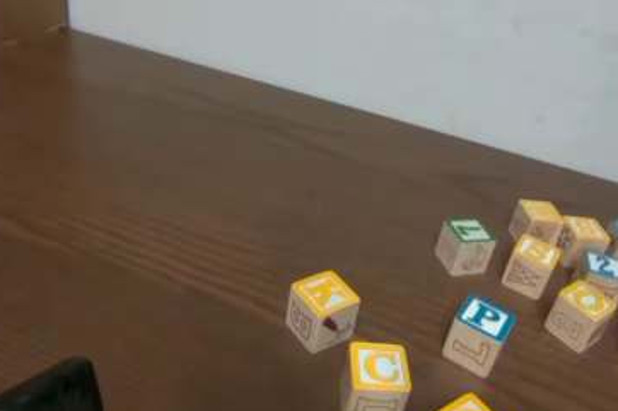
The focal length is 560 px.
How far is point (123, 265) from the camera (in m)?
0.350
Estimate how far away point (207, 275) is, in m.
0.357
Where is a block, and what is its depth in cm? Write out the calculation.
Location: (376, 384)
Endpoints: (342, 382), (410, 388)
Size in the image = √((410 - 342)² + (388 - 382)²) = 68 px
Physical size ≈ 3.3 cm
Depth = focal length · physical size / size in the image = 560 · 3.3 / 68 = 27.2 cm
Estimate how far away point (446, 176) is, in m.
0.536
